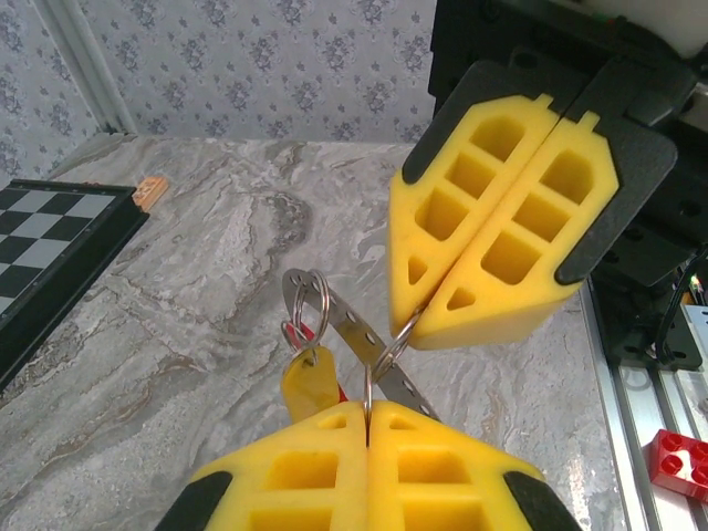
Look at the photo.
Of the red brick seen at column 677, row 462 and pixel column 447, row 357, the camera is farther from pixel column 447, row 357.
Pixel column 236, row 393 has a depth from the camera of 359 millimeters.
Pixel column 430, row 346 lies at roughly 110 millimeters from the camera.
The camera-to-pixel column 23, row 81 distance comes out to 625 millimeters.
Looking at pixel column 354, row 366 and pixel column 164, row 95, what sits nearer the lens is pixel column 354, row 366.
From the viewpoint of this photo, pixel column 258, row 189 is 567 millimeters away.
